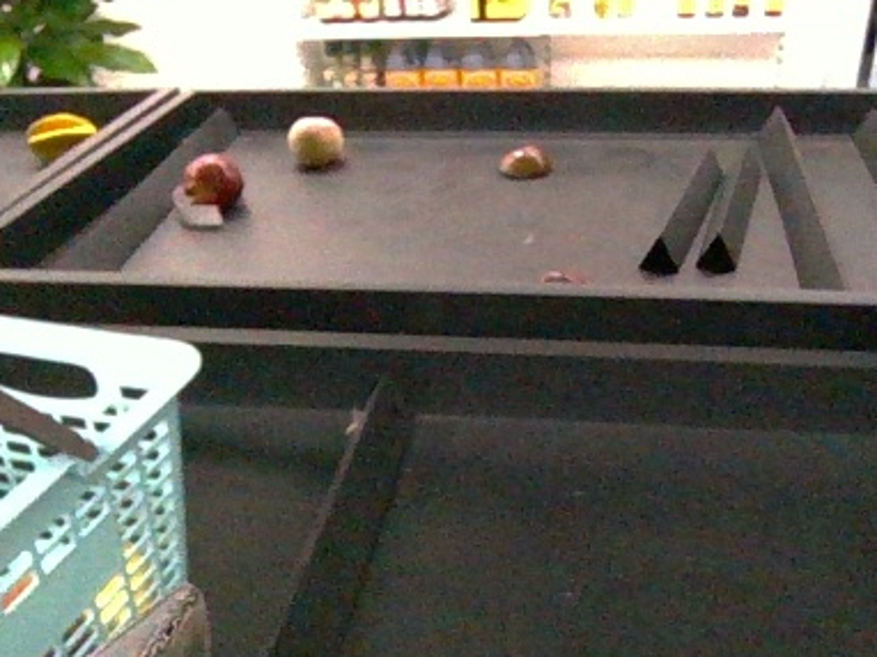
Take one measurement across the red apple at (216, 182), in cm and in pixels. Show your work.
Physical size ≈ 7.7 cm
Edge pixels: (184, 182), (242, 182)
Size in pixels = 242 - 184 = 58 px
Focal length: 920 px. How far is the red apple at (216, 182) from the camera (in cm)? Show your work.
Depth = focal length · physical size / size in pixels = 920 · 7.7 / 58 = 122.1 cm
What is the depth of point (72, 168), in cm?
127.6
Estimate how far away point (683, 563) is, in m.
0.684
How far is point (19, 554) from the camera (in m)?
0.442
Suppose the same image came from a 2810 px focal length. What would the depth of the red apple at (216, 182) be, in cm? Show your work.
Depth = focal length · physical size / size in pixels = 2810 · 7.7 / 58 = 373.1 cm
